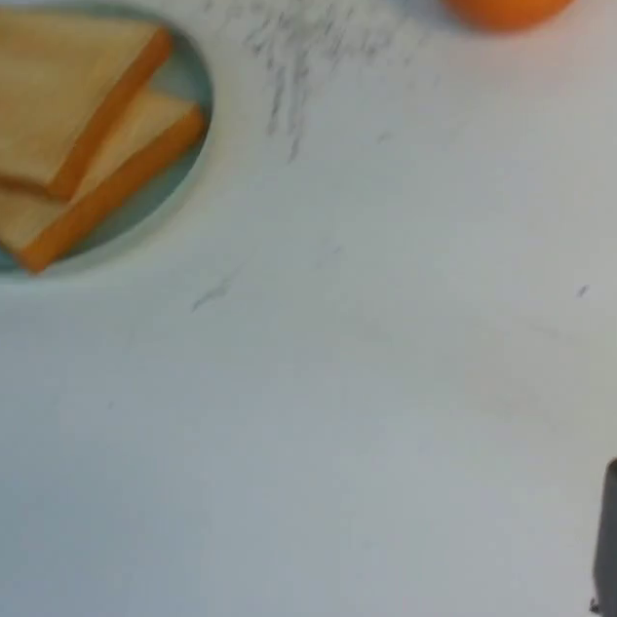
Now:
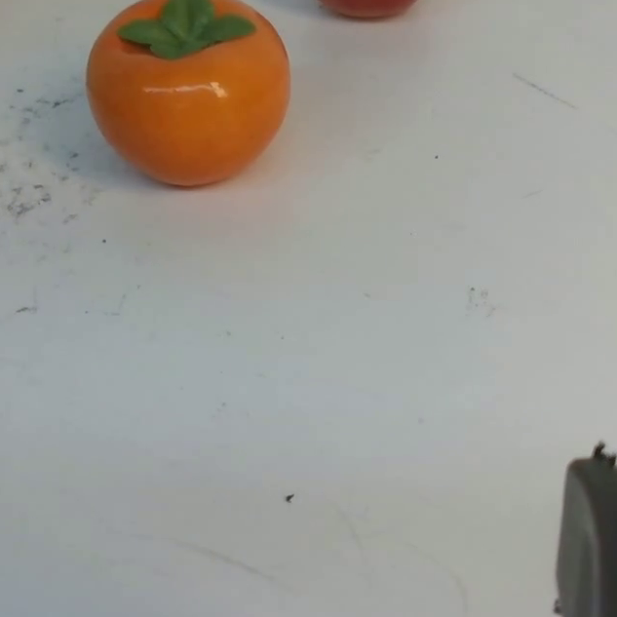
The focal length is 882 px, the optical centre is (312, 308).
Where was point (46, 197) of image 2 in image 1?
[389, 39]
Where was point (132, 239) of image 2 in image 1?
[458, 81]
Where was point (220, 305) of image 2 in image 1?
[528, 143]
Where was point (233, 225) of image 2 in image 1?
[539, 70]
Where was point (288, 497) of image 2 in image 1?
[576, 296]
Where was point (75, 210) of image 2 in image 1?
[412, 52]
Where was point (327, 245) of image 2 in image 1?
[616, 92]
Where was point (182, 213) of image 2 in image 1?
[497, 58]
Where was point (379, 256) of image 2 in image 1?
out of view
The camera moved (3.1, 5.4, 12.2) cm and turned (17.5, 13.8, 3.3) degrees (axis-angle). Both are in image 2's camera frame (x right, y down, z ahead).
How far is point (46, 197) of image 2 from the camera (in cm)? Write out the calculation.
Match in image 1: (389, 39)
Lens distortion: small
With the camera's turn undone = (389, 39) rotated by (-17.5, -13.8, -3.3) degrees = (168, 318)
Parallax in x = 168 - 46 = 122 px
Pixels from centre = 168 - 312 = -144 px
Depth = (focal length × move right - pixels from centre × move ahead) / parallax = (882 × 3.1 - (-144) × 12.2) / 122 = (2734.2 - (-1756.8)) / 122 = 4491 / 122 = 36.8 cm
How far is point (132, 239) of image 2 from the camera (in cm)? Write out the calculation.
Match in image 1: (458, 81)
Lens distortion: small
With the camera's turn undone = (458, 81) rotated by (-17.5, -13.8, -3.3) degrees = (236, 356)
Parallax in y = 356 - 239 = 117 px
Pixels from centre = 356 - 308 = 48 px
Depth = (focal length × move down - pixels from centre × move ahead) / parallax = (882 × 5.4 - 48 × 12.2) / 117 = (4762.8 - 585.6) / 117 = 4177.2 / 117 = 35.7 cm
